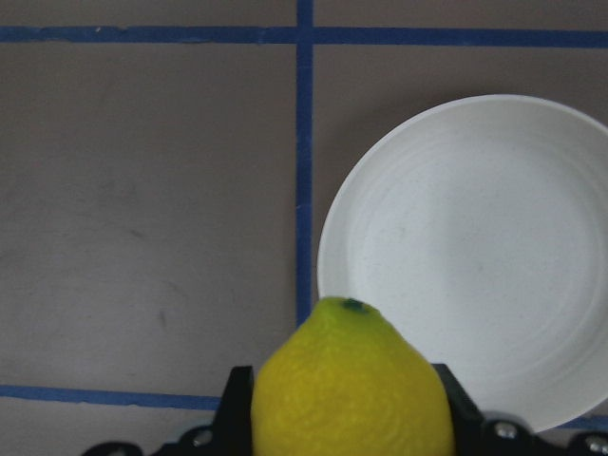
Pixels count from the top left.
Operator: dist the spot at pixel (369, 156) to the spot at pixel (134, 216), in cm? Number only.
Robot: 15.4
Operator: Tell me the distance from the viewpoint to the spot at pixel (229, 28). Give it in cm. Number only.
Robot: 26.3
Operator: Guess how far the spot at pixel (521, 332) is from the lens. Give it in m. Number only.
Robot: 0.274
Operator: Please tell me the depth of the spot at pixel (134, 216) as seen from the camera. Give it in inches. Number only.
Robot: 11.1
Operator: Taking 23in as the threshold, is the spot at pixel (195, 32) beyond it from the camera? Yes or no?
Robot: No
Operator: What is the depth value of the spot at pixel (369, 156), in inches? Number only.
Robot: 9.5
